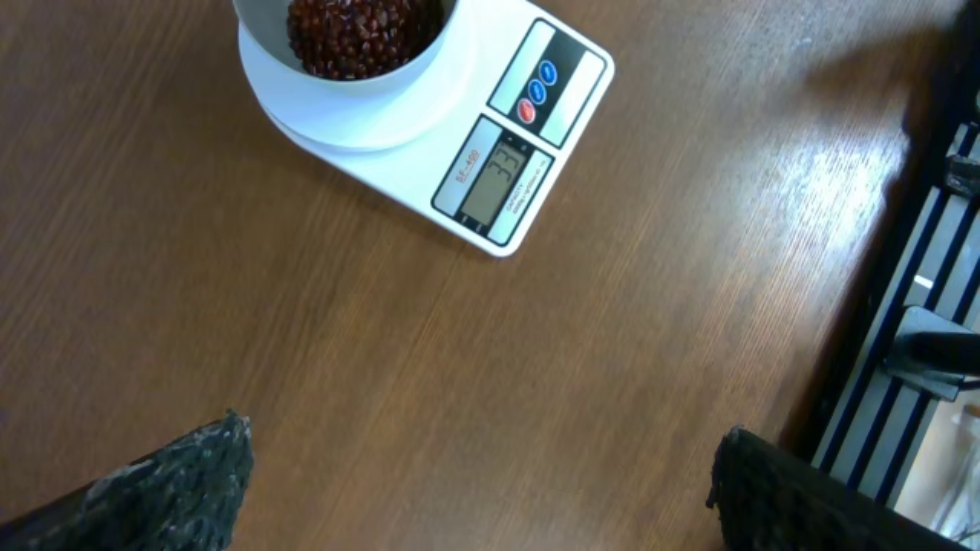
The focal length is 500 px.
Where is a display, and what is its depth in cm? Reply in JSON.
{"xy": [501, 170], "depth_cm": 31.8}
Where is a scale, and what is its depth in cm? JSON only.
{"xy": [457, 143], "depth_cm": 31.4}
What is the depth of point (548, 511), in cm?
32.5
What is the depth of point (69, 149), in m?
0.332
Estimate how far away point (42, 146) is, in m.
0.332
